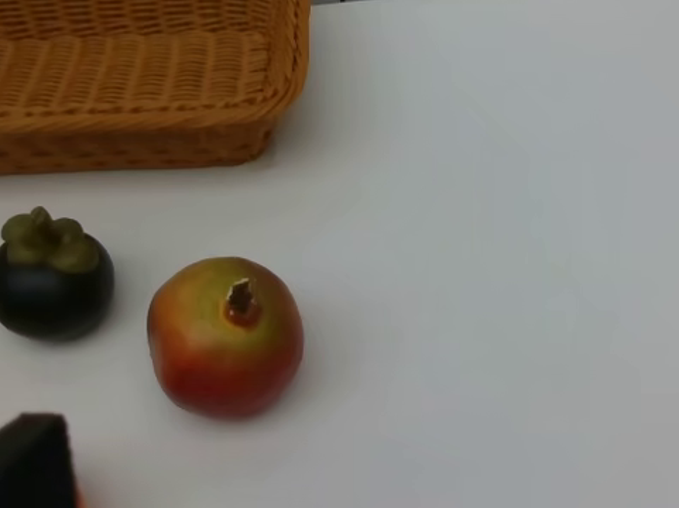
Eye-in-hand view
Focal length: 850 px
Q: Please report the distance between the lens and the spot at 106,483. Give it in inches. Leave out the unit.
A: 16.1
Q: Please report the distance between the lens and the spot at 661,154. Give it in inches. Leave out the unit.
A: 20.5
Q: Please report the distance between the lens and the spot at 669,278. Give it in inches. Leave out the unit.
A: 18.0
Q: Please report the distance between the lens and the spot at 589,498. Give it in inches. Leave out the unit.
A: 15.0
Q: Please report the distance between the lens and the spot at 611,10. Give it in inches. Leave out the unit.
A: 24.6
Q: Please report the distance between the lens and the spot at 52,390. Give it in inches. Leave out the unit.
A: 17.5
